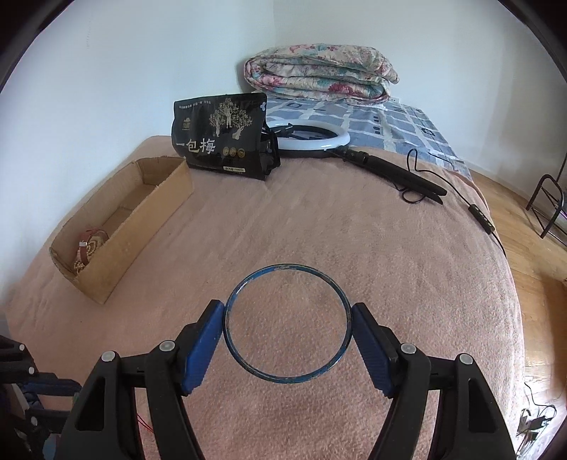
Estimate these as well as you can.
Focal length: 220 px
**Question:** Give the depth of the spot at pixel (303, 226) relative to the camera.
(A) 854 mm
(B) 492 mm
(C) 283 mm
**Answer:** (C)

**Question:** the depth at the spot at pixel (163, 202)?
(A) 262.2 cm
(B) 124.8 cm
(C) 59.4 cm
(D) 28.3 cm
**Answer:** (D)

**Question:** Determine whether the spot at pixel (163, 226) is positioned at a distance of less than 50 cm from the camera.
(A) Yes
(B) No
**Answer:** (A)

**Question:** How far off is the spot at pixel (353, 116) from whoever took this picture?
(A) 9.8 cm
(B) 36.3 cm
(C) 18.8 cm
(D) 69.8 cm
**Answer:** (D)

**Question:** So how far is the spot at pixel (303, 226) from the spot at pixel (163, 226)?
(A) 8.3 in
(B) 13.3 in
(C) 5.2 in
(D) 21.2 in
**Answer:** (A)

